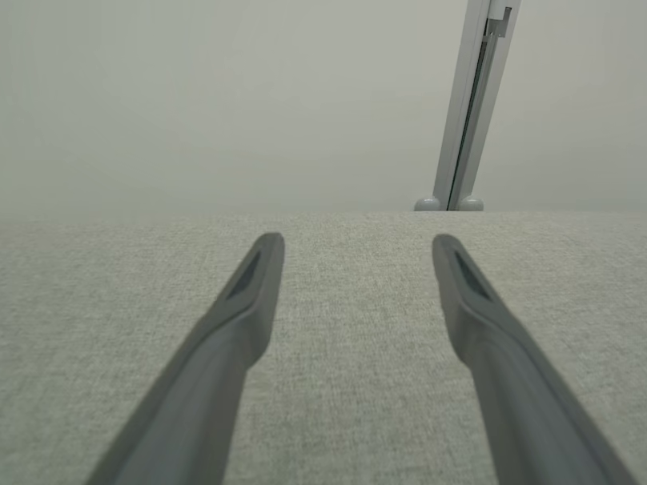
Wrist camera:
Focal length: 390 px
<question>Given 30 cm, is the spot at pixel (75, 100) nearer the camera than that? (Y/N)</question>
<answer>N</answer>
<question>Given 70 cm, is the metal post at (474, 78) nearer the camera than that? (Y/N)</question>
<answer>Y</answer>
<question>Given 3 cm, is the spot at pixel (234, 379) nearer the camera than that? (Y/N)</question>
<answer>N</answer>
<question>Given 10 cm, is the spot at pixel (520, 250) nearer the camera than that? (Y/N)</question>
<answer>N</answer>
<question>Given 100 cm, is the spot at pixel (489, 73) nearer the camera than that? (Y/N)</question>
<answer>Y</answer>
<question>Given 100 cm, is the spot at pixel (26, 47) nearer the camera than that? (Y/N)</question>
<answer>Y</answer>
